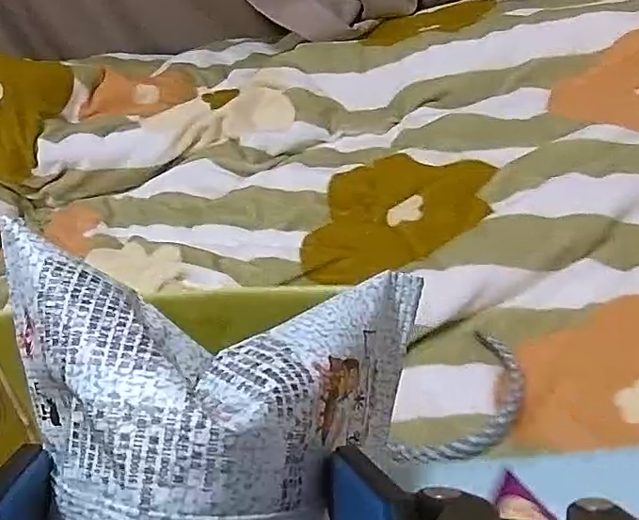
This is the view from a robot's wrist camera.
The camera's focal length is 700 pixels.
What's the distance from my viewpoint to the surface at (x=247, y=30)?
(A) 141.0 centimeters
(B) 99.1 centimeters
A
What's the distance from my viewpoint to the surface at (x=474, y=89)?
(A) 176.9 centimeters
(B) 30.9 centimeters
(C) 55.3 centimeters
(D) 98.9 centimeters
D
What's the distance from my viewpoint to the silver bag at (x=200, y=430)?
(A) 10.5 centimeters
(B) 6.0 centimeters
A
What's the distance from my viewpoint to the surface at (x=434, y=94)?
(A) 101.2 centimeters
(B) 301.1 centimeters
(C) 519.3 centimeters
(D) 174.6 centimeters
A
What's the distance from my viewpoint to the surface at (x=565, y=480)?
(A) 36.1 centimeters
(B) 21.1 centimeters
A
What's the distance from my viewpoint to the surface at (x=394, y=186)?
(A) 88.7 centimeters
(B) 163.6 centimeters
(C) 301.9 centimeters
A
